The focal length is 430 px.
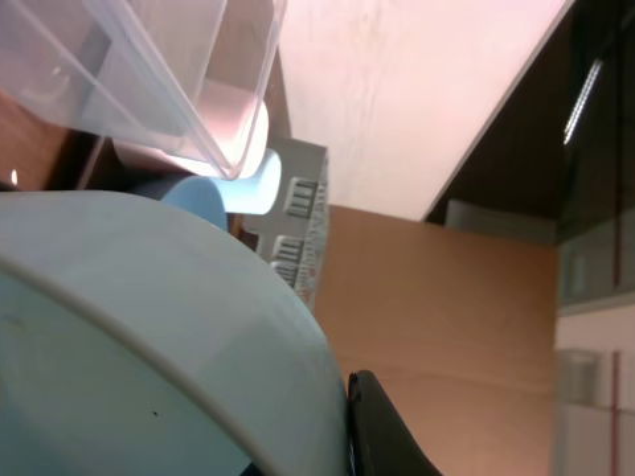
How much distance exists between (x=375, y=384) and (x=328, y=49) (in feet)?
2.047

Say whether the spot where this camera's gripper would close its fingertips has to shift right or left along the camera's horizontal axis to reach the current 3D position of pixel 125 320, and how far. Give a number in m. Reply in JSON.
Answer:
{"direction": "left", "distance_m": 0.028}

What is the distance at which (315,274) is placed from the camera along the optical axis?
1.094m

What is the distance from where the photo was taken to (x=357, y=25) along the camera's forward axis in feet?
1.883

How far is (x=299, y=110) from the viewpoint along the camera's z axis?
2.621 feet

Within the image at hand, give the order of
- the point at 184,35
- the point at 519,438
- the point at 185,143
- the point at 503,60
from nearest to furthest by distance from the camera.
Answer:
the point at 185,143
the point at 184,35
the point at 503,60
the point at 519,438

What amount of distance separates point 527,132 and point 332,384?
44.67 inches

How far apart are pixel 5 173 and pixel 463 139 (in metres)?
0.744

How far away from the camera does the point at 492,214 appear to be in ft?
4.176

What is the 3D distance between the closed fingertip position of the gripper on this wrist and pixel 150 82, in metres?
0.109

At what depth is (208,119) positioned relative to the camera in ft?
0.777

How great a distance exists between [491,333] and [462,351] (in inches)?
3.84

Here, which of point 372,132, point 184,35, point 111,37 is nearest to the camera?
point 111,37

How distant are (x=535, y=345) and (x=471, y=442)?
31.6 cm

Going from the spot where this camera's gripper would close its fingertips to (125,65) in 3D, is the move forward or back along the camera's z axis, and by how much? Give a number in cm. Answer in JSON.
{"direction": "forward", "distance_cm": 3.7}

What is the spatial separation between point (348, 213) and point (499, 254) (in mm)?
459

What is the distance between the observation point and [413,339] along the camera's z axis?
1.174 m

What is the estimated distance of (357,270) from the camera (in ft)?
4.023

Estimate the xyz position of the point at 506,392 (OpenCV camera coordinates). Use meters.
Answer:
(0.511, 0.417, 1.133)

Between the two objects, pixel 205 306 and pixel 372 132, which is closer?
pixel 205 306

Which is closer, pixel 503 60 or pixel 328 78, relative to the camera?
pixel 503 60

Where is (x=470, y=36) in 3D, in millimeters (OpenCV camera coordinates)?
(201, -265, 553)

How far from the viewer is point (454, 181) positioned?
104.1 centimetres

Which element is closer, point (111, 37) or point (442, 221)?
point (111, 37)

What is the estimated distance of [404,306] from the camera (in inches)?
47.24

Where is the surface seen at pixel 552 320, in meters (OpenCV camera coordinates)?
(0.664, 0.234, 1.176)

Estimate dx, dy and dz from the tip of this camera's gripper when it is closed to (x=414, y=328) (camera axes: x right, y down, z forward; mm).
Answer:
(267, 218, 1088)
